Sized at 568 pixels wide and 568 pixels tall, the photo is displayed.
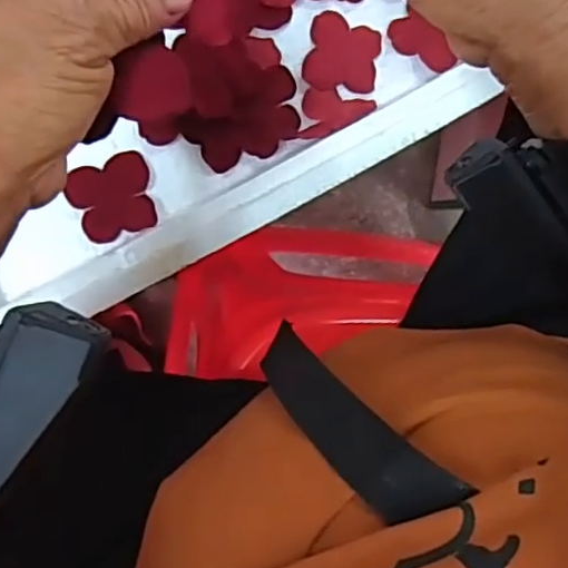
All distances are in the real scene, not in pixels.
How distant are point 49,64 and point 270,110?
23.5 centimetres

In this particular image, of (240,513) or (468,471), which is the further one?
(240,513)

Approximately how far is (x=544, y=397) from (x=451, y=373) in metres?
0.04

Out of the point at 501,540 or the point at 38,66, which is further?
the point at 38,66

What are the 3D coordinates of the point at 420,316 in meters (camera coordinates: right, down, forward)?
(0.087, 0.020, 0.440)

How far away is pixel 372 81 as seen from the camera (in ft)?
1.46

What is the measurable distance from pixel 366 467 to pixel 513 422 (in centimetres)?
5.8

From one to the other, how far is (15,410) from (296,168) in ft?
0.76

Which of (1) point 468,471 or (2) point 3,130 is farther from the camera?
(1) point 468,471

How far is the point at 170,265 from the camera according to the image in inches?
15.37

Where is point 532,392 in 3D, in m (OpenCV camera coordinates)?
(0.098, 0.042, 0.274)

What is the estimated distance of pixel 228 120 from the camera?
422mm

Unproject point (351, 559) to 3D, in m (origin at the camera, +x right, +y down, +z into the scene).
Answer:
(0.020, 0.079, 0.207)

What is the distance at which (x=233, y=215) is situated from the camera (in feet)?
1.28

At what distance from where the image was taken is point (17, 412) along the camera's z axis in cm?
22.4

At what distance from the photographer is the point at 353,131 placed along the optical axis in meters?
0.41

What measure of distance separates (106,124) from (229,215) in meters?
0.15

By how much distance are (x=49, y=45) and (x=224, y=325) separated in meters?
0.37

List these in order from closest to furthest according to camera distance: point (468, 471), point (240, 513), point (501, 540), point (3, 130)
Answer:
point (501, 540), point (3, 130), point (468, 471), point (240, 513)

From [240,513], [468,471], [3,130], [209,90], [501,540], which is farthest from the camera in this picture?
[209,90]

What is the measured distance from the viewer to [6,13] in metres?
0.20

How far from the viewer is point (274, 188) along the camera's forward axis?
40.3cm

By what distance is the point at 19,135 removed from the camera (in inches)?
8.19
